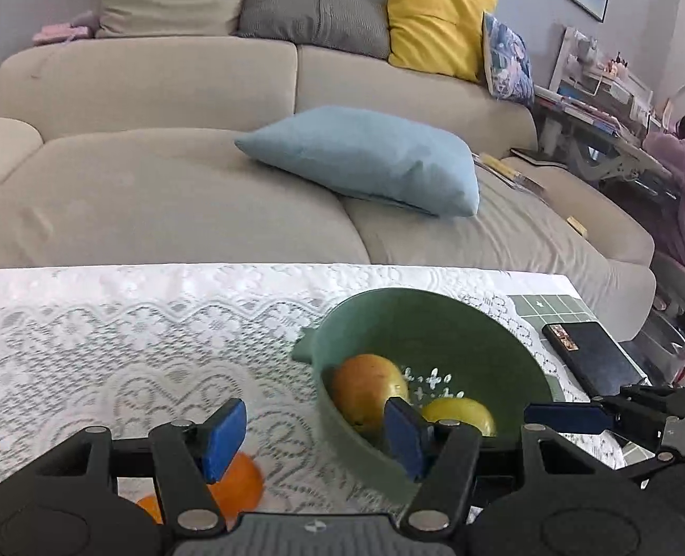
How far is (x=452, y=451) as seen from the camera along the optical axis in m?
0.085

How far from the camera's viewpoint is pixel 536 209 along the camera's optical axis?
3.081 feet

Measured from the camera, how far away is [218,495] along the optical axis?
21.0 centimetres

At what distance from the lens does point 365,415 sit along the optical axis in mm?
275

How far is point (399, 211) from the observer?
0.719m

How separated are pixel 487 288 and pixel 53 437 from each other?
57.0 centimetres

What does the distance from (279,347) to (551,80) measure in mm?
1823

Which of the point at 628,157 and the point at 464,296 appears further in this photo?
the point at 628,157

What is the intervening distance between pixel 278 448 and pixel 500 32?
60.02 inches

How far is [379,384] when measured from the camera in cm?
28.5

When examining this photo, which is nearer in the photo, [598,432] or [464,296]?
[598,432]

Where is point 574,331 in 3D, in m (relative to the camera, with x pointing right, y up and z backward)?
(0.343, -0.070, -0.502)

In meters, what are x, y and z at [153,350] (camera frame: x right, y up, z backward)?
(-0.176, -0.066, -0.333)

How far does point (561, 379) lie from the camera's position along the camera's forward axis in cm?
42.8

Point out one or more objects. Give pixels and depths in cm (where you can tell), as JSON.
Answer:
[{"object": "green bowl", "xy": [443, 324], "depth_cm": 36.6}, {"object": "black box", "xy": [591, 350], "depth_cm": 47.4}, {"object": "beige sofa", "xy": [144, 181], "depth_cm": 60.1}, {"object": "red-yellow apple", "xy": [368, 395], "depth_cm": 28.0}, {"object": "yellow-green apple", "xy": [460, 416]}, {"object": "light blue cushion", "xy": [365, 156], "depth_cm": 67.5}]

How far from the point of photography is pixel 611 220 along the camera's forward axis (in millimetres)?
995

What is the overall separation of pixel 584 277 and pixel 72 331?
98.1 cm

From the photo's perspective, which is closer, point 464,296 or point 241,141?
point 464,296
